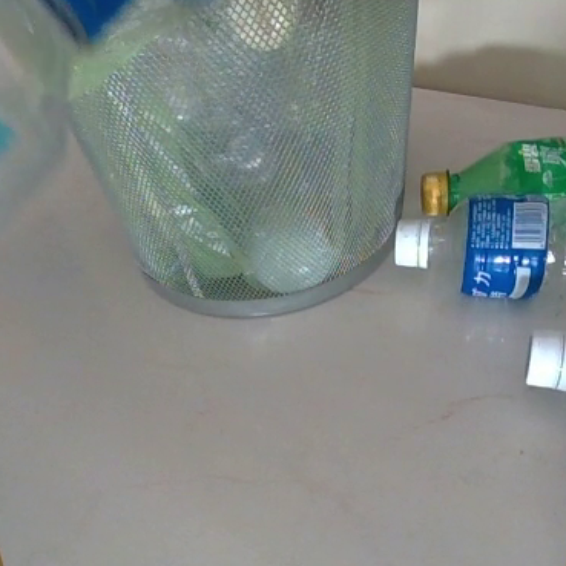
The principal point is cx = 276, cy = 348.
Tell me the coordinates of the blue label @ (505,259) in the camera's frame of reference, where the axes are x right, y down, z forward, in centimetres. (13.3, -5.1, 34.9)
